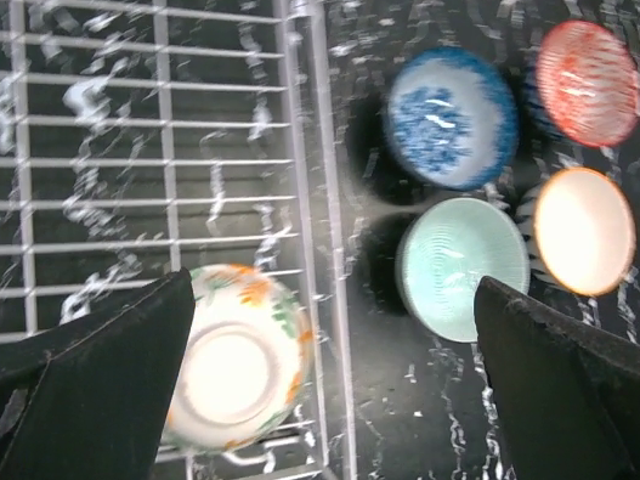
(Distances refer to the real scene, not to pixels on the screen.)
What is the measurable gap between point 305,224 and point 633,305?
36.4 centimetres

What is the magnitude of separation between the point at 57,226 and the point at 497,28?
42.8 centimetres

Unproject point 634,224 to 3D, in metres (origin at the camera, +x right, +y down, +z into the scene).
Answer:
(0.338, -0.017, 0.494)

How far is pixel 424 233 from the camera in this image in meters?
0.38

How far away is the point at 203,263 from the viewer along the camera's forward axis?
0.36 meters

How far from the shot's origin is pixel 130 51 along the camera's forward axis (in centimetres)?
35.5

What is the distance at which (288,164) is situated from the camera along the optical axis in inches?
15.19

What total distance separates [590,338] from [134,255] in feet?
1.04

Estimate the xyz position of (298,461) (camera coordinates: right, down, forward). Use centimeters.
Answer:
(-1.7, 17.1, 37.4)

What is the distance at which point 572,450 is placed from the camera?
8.5 cm

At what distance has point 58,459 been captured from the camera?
82 millimetres

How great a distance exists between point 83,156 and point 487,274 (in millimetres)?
326

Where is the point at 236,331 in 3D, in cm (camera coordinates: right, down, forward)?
(-4.7, 5.1, 27.3)

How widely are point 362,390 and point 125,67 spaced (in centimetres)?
31.2

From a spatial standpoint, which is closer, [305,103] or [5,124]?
[5,124]

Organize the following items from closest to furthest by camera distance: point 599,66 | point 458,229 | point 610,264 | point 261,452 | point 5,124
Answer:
point 5,124 < point 261,452 < point 458,229 < point 610,264 < point 599,66

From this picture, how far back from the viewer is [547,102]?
1.301 ft

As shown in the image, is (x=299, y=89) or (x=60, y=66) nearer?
(x=60, y=66)

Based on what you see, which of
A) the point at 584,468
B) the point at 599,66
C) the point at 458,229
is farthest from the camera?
the point at 599,66

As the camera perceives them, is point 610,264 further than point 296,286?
Yes

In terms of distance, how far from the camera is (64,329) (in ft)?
0.32

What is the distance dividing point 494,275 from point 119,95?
12.86 inches

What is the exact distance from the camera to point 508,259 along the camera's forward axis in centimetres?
38.6
